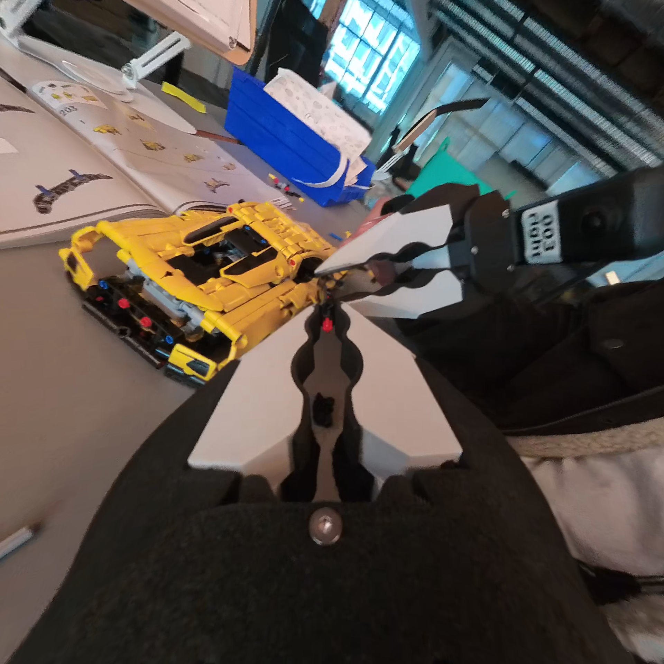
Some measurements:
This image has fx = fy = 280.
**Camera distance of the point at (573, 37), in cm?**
370.1 centimetres

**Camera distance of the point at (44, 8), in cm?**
154.7 centimetres

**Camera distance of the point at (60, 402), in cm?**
13.3 centimetres

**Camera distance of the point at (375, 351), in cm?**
9.9 centimetres

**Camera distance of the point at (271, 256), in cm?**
20.6 centimetres

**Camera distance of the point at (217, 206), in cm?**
30.6 centimetres

